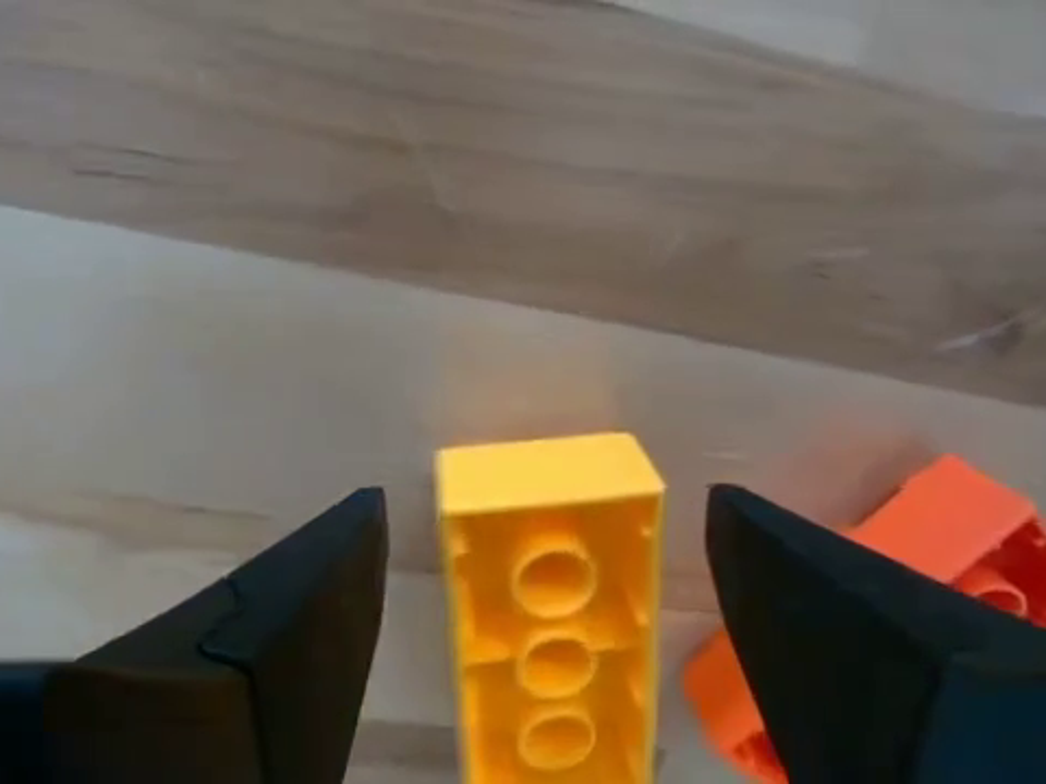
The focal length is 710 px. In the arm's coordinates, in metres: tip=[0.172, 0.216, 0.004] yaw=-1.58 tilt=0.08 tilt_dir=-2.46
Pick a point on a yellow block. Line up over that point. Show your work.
Yellow block: at (552, 589)
Where the gripper would land: (555, 512)
Offset right in the image ≈ -0.002 m
Offset up in the image ≈ -0.007 m
Image right, in the arm's axes = (cos(yaw), sin(yaw)) = (cos(-1.58), sin(-1.58)) = (-0.009, -1.000)
Image up, in the arm's axes = (-sin(yaw), cos(yaw)) = (1.000, -0.009)
Move = offset right * image right + offset up * image up = -0.002 * (-0.009, -1.000) + (-0.007) * (1.000, -0.009) = (-0.007, 0.002) m
New position = tip + move = (0.172, 0.216) + (-0.007, 0.002) = (0.165, 0.218) m
Distance to move = sqrt((-0.007)^2 + 0.002^2) = 0.007 m
Lined up to begin with (within 0.02 m)? 0.007 < 0.02, so yes
